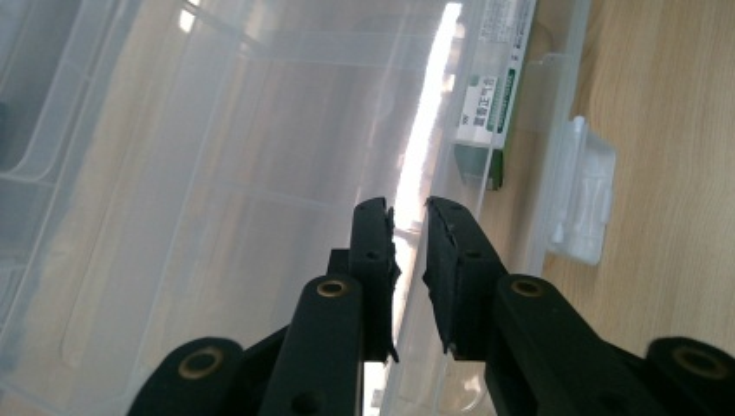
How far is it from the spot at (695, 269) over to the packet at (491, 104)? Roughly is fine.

It comes to 17 centimeters.

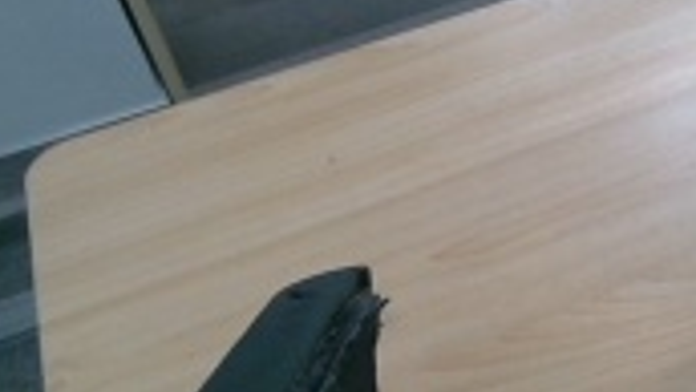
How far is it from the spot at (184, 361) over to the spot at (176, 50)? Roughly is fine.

It comes to 153 centimeters.

